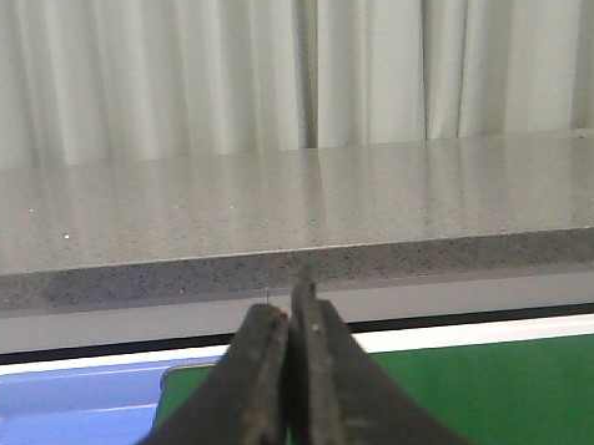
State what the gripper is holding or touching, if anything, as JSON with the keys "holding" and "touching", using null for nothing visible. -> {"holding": null, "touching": null}
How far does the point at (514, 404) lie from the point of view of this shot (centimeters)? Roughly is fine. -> 38 cm
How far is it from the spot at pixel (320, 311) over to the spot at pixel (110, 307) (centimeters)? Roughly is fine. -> 54 cm
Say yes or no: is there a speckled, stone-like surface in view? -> Yes, there is.
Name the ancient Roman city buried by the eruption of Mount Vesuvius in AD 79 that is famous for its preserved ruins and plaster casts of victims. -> Pompeii
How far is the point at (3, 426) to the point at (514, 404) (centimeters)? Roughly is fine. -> 40 cm
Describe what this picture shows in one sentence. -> A blurry dark gripper points toward a blue surface and a green surface, with a speckled stone-like ledge and pale vertical folds or panels behind them.
